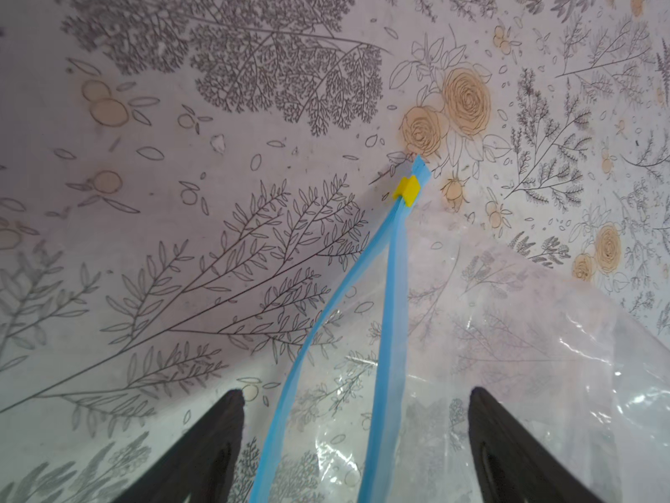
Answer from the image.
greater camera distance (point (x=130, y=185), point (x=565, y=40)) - Point (x=565, y=40)
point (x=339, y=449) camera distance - 5.8 inches
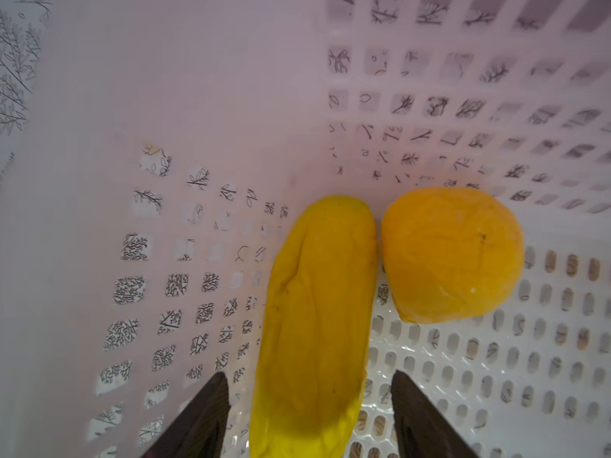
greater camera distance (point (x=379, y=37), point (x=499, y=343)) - Point (x=499, y=343)
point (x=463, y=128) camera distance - 3.4 inches
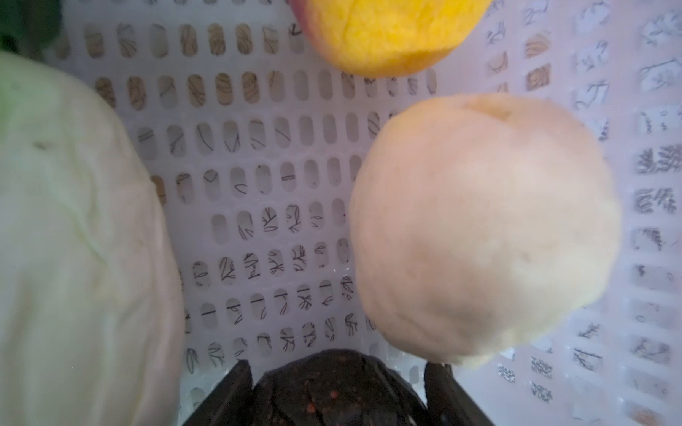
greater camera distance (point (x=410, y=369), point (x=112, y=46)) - Point (x=410, y=369)
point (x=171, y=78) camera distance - 3.6 inches
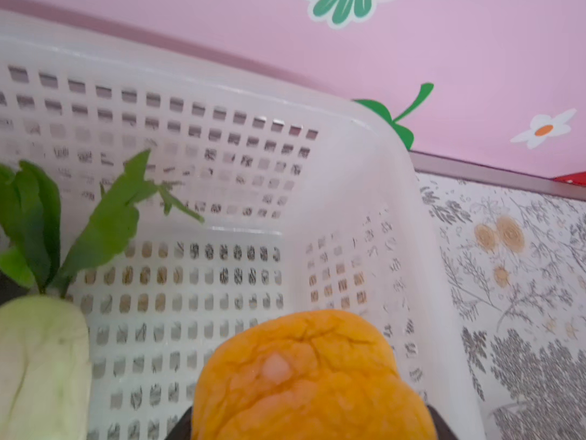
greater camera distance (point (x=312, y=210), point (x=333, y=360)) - Point (x=312, y=210)
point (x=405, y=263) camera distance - 7.2 inches
